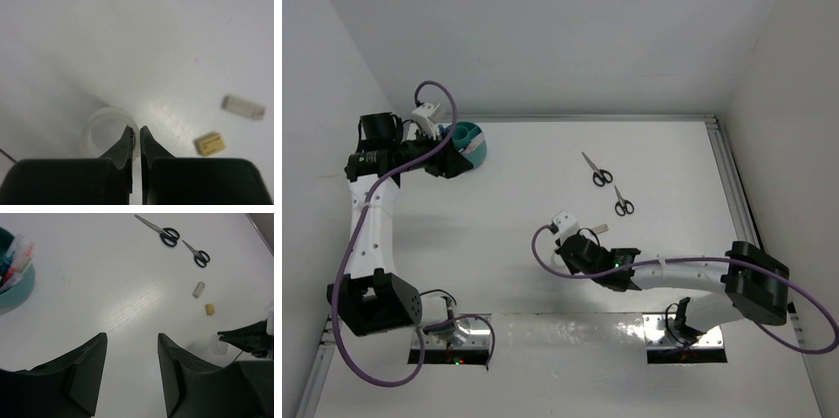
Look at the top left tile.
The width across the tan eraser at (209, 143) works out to 0.9 inches.
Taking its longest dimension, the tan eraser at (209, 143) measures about 1.4 inches.
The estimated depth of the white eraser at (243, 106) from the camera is 9.0 inches.
